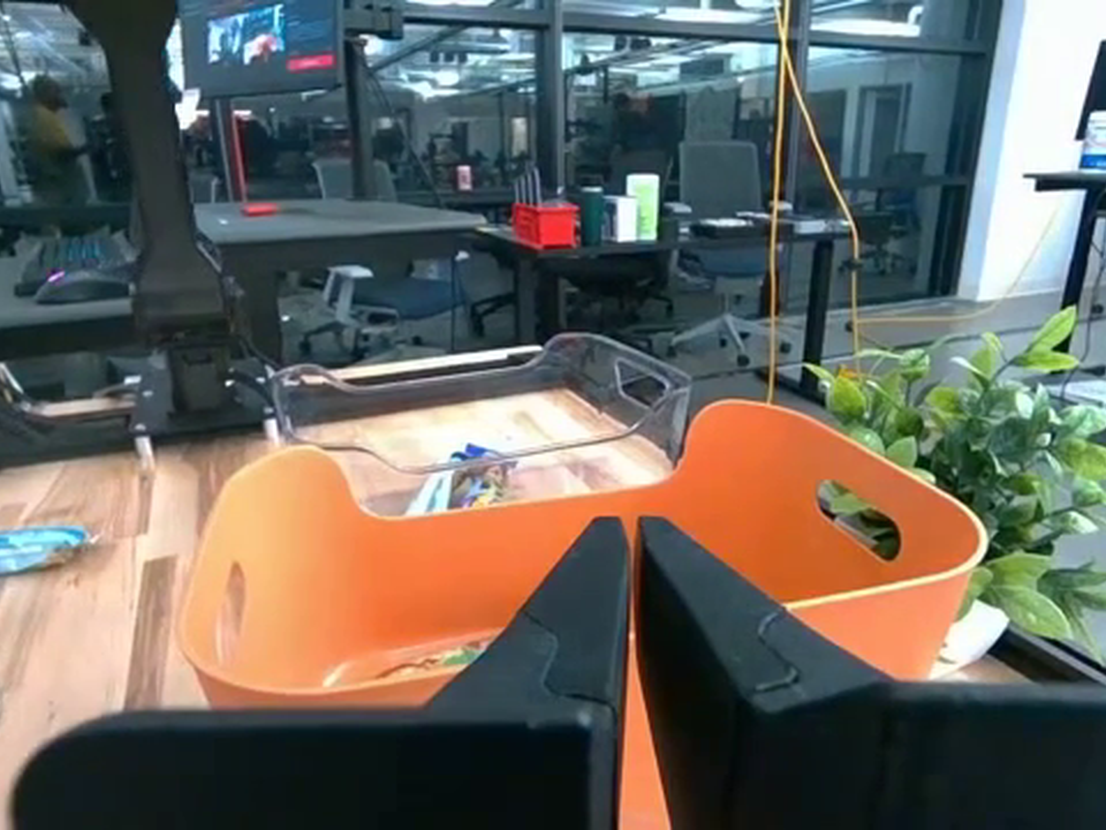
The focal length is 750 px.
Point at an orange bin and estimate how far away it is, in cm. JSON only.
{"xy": [337, 589], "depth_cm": 36.9}
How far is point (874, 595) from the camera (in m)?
0.239
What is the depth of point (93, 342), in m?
1.017
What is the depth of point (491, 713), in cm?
3.5
